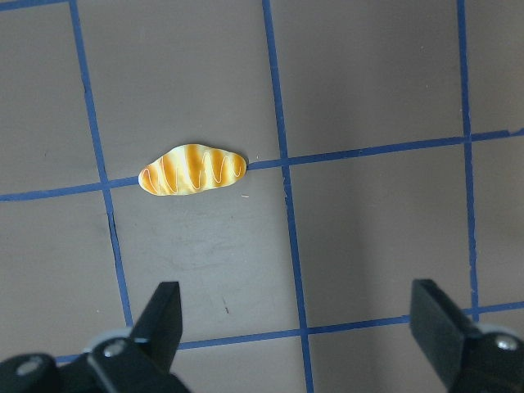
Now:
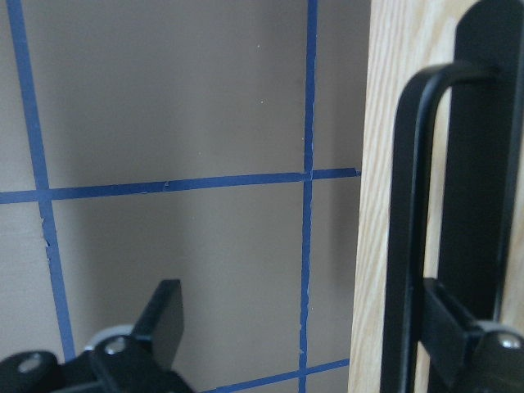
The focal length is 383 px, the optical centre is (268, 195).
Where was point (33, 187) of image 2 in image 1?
[279, 157]
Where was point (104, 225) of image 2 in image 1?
[320, 182]
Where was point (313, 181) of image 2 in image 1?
[473, 142]
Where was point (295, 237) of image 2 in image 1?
[460, 189]
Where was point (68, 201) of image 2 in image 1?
[299, 166]
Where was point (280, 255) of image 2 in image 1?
[448, 204]
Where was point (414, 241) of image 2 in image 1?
out of view
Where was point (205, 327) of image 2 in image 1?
[392, 262]
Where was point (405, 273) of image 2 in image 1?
moved
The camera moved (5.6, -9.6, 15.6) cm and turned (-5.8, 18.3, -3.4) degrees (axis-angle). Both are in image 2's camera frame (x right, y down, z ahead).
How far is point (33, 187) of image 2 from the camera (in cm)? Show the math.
Same point in image 1: (279, 157)
Lens distortion: small
Without the rotation = (279, 157) rotated by (5.8, -18.3, 3.4) degrees = (156, 111)
Shift in x = 156 − 33 = 123 px
Pixels from centre = 156 − 268 = -112 px
Depth = (focal length × move right − pixels from centre × move ahead) ÷ shift = (383 × 5.6 − (-112) × 15.6) ÷ 123 = (2144.8 − (-1747.2)) ÷ 123 = 3892 ÷ 123 = 31.6 cm
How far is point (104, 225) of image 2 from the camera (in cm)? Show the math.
Same point in image 1: (320, 182)
Lens distortion: small
Without the rotation = (320, 182) rotated by (5.8, -18.3, 3.4) degrees = (198, 142)
Shift in x = 198 − 104 = 94 px
Pixels from centre = 198 − 268 = -70 px
Depth = (focal length × move right − pixels from centre × move ahead) ÷ shift = (383 × 5.6 − (-70) × 15.6) ÷ 94 = (2144.8 − (-1092)) ÷ 94 = 3236.8 ÷ 94 = 34.4 cm
